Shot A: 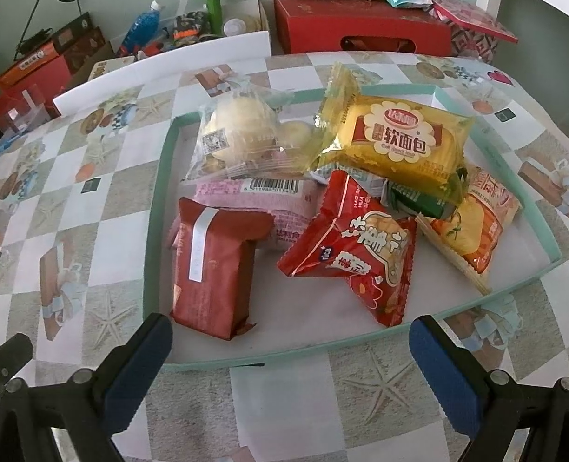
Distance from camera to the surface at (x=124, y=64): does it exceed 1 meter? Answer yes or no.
no
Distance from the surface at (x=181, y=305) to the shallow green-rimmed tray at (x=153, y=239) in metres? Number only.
0.060
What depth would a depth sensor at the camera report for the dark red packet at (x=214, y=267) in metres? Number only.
0.151
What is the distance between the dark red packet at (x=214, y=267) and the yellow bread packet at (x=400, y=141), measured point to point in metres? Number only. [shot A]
0.121
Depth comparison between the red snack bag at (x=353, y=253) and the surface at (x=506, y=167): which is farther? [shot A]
surface at (x=506, y=167)
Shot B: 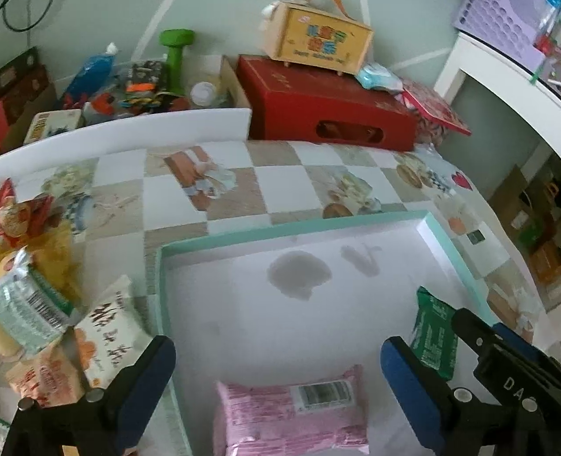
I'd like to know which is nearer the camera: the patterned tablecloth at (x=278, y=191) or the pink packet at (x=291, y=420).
pink packet
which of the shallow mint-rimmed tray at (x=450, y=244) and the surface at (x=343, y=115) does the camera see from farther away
surface at (x=343, y=115)
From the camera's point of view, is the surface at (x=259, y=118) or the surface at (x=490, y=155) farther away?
surface at (x=490, y=155)
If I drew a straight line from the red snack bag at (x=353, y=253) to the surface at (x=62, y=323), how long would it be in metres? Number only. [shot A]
0.235
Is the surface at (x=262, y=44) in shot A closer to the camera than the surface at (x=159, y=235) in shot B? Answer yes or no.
no
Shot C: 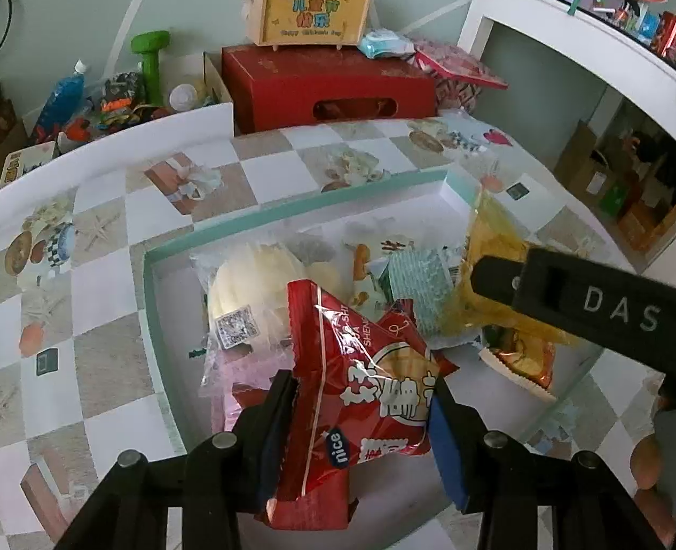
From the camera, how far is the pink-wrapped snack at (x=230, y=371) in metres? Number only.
0.127
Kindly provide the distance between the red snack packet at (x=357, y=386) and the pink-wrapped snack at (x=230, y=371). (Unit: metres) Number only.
0.060
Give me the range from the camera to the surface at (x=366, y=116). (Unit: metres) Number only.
0.484
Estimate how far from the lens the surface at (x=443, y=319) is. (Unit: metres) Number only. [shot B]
0.198
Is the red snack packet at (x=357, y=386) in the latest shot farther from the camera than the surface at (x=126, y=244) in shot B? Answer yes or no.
no
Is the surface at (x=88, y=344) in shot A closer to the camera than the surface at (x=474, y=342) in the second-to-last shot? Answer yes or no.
no
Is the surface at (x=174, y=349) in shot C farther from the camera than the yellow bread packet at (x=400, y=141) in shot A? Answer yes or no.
yes
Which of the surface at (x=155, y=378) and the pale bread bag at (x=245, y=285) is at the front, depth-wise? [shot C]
pale bread bag at (x=245, y=285)
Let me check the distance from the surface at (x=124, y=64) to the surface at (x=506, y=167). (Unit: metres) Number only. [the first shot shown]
0.645
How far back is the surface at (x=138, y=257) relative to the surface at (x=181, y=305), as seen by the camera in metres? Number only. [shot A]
0.051
